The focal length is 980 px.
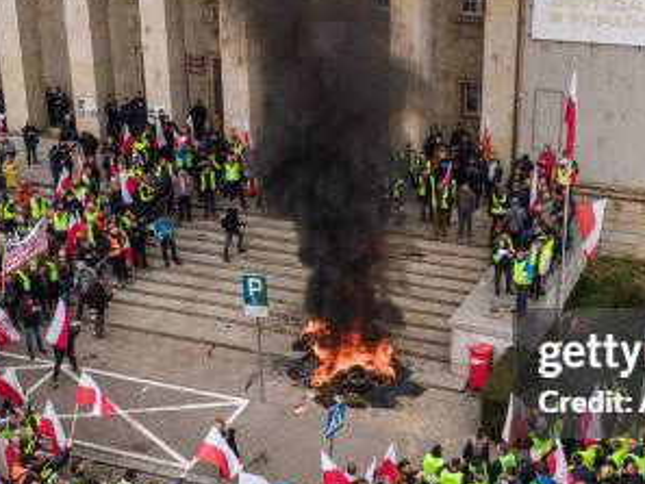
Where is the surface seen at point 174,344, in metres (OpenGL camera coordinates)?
(-3.11, -2.15, -21.23)

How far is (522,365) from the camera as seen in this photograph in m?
16.1

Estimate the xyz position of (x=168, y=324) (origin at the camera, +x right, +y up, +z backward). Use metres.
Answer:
(-3.35, -1.79, -21.84)

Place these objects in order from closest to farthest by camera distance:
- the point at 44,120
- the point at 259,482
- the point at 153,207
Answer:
the point at 259,482, the point at 153,207, the point at 44,120

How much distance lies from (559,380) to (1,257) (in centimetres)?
1265

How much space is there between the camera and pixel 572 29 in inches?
887

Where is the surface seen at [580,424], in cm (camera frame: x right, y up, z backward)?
(366, -258, -1379)

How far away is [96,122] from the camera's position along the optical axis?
29.5 m

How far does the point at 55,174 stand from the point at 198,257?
5.79 m

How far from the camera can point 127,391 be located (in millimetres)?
19405

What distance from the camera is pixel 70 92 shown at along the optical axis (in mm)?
32775

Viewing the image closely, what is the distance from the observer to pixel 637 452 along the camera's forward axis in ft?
43.5

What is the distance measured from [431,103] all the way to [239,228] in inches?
265

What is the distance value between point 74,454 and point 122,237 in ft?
21.9

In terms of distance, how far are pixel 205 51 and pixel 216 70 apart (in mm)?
689

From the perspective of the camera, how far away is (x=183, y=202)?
2441 cm

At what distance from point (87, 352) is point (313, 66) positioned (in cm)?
786

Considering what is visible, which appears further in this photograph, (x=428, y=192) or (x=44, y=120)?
(x=44, y=120)

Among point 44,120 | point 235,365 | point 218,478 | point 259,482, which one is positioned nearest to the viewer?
point 259,482

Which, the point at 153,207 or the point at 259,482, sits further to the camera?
the point at 153,207

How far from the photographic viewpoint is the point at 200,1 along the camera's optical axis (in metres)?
29.5

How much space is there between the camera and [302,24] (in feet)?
58.7

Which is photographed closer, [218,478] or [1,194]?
[218,478]
